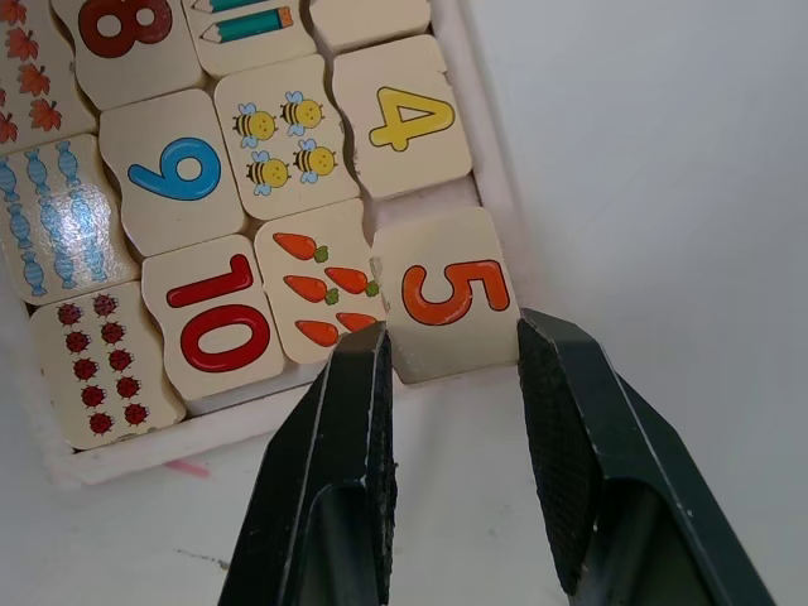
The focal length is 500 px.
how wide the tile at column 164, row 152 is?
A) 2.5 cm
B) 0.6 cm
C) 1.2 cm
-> A
